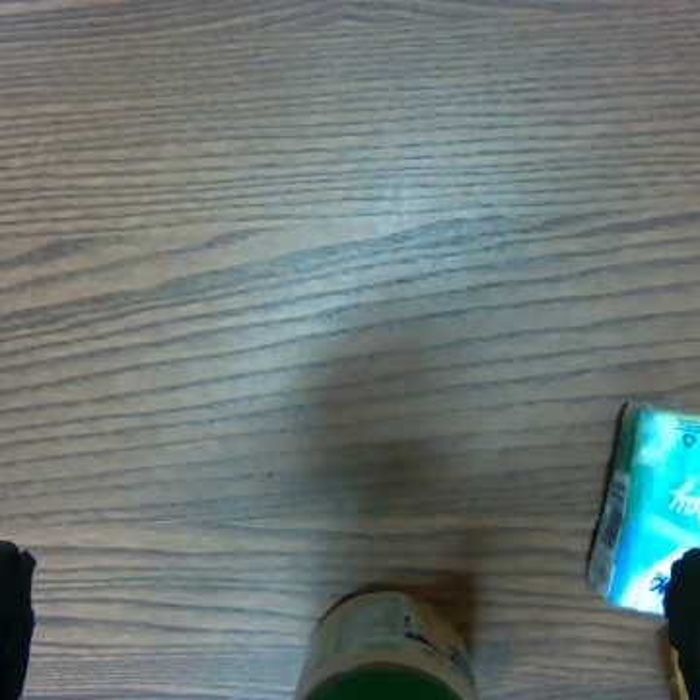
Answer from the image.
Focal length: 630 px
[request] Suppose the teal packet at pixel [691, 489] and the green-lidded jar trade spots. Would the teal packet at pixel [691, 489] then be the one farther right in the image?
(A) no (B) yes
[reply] (A)
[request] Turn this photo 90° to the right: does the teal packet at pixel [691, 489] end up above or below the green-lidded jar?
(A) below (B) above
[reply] (A)
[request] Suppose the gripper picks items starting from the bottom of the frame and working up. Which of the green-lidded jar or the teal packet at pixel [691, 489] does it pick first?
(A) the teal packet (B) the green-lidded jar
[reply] (B)
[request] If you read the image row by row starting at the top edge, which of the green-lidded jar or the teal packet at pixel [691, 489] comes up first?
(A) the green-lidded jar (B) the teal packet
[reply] (B)
